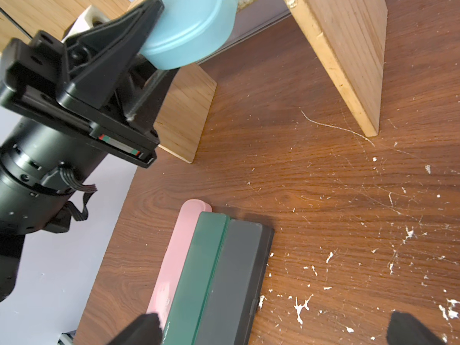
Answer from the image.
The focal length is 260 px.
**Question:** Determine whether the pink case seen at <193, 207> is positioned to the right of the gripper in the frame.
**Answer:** No

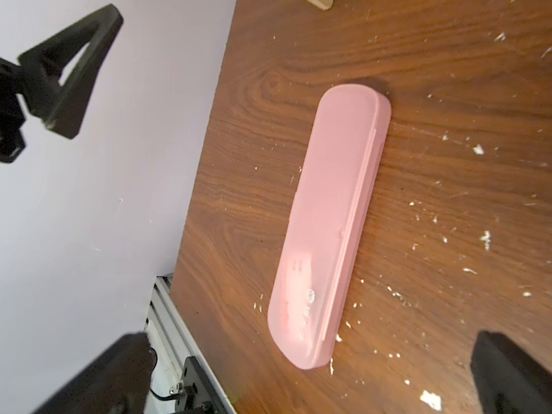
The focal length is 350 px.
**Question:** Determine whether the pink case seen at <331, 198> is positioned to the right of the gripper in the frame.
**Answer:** Yes

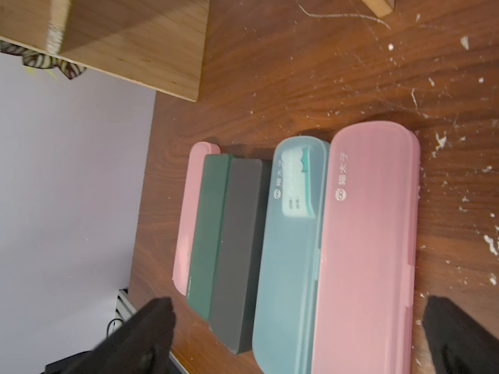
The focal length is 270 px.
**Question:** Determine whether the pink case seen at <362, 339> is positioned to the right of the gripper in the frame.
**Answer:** Yes

